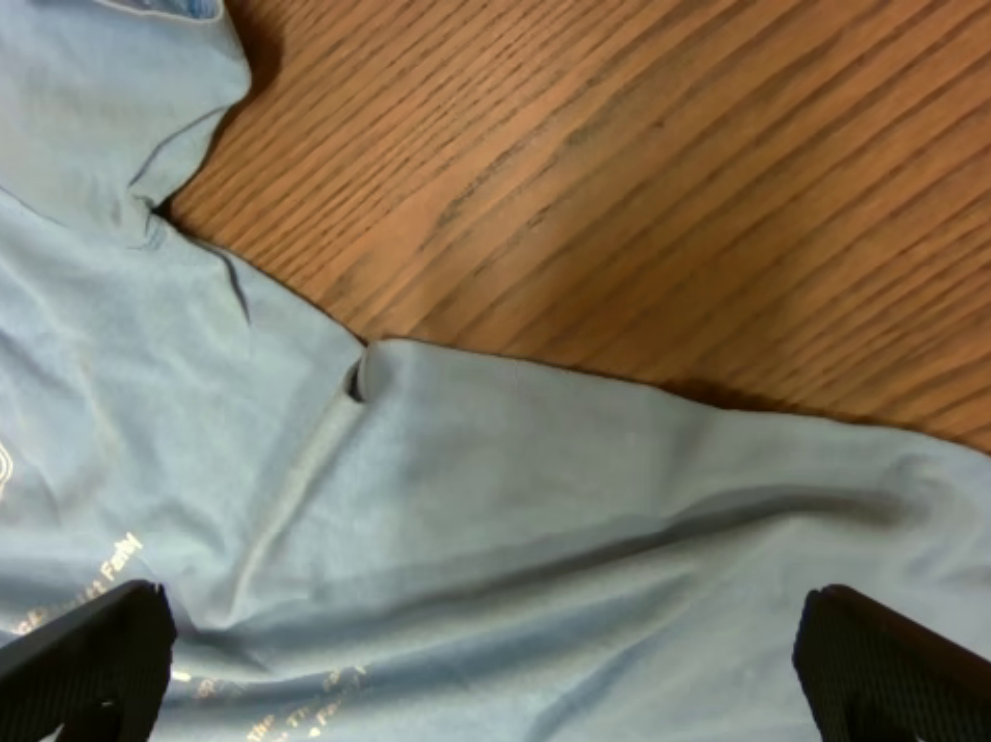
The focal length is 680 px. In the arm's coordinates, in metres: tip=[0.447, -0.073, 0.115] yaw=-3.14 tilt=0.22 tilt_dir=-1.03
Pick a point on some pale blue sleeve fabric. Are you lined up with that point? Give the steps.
Pale blue sleeve fabric: at (487, 551)
Where the gripper would land: (530, 389)
Gap right in the image ≈ -0.013 m
Gap up in the image ≈ -0.058 m
Image right, in the arm's axes = (cos(yaw), sin(yaw)) = (cos(-3.14), sin(-3.14)) = (-1.000, -0.002)
Image up, in the arm's axes = (-sin(yaw), cos(yaw)) = (0.002, -1.000)
Move = gap right × image right + gap up × image up = -0.013 × (-1.000, -0.002) + (-0.058) × (0.002, -1.000) = (0.013, 0.058) m
Goal = tip + move = (0.447, -0.073) + (0.013, 0.058) = (0.460, -0.015) m
Distance to move = √(0.013² + 0.058²) = 0.059 m
Lined up (within 0.02 m)? 0.059 ≥ 0.02, so no
